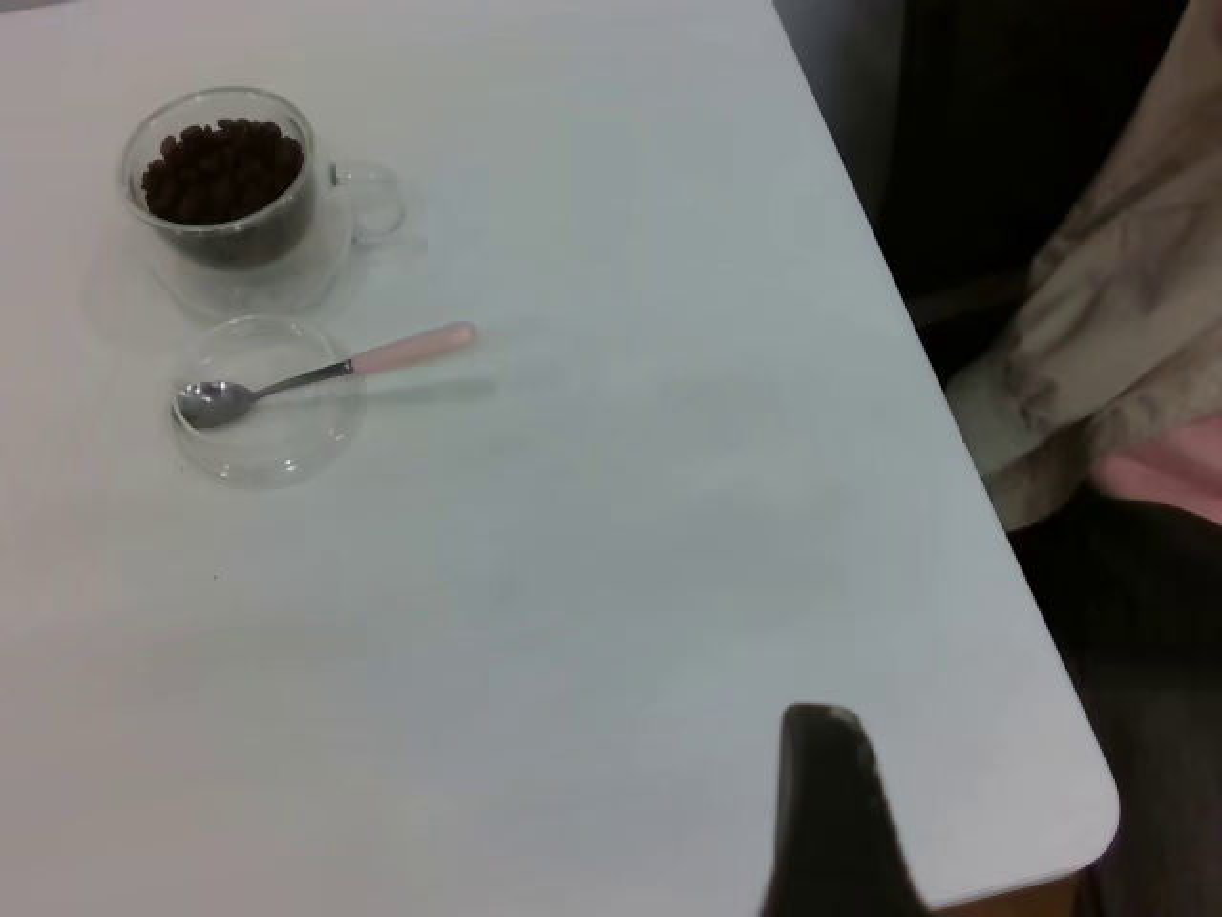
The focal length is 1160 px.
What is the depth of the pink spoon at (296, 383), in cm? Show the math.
Real size ≈ 14.1 cm
Opposite edges: (180, 411), (470, 343)
Size in the image = √((470 - 180)² + (411 - 343)²) = 298 px
Distance = focal length · real size / size in the image = 1160 · 14.1 / 298 = 54.9 cm
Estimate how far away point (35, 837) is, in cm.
45.9
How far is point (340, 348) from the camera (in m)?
0.57
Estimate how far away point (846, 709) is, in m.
0.47
